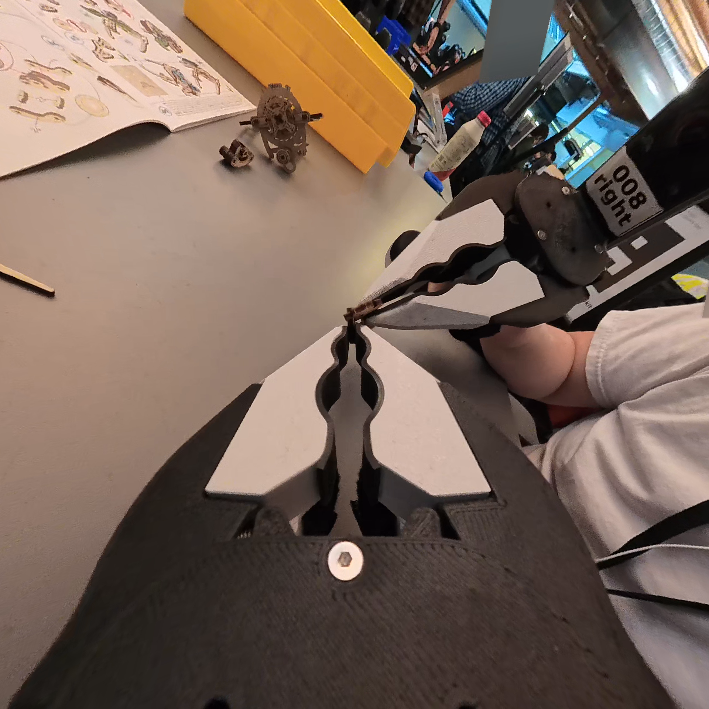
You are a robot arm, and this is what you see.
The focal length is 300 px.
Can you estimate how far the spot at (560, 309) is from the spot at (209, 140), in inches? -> approximately 11.7in
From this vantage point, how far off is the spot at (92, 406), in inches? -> approximately 4.6in
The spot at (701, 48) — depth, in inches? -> approximately 145.8in
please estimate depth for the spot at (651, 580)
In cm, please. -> approximately 23.8cm
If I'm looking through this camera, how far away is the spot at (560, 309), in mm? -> approximately 167mm
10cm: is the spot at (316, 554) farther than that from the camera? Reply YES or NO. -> NO
